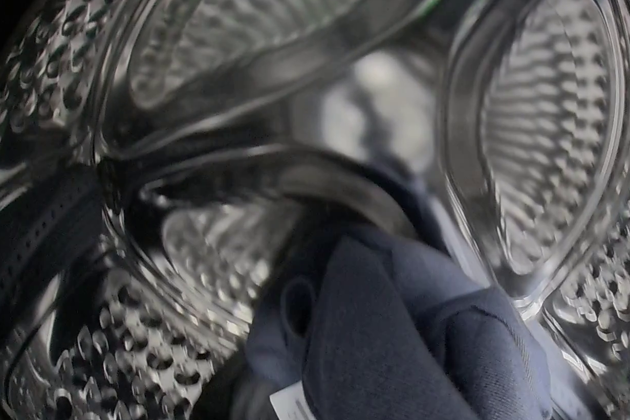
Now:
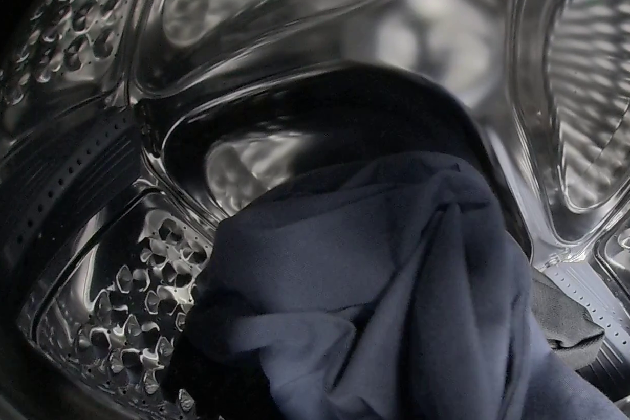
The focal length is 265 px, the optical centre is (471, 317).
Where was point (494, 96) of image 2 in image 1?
[434, 165]
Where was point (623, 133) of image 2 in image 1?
[565, 190]
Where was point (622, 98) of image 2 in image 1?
[562, 157]
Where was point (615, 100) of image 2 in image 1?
[557, 159]
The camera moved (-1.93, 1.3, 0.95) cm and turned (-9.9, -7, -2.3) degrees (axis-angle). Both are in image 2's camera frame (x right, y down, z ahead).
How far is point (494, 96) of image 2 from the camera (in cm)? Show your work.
In image 1: (434, 165)
Lens distortion: too large to triangulate
Depth ≈ 15.3 cm
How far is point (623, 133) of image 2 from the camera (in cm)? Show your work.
In image 1: (565, 190)
Lens distortion: too large to triangulate
Depth ≈ 21.6 cm
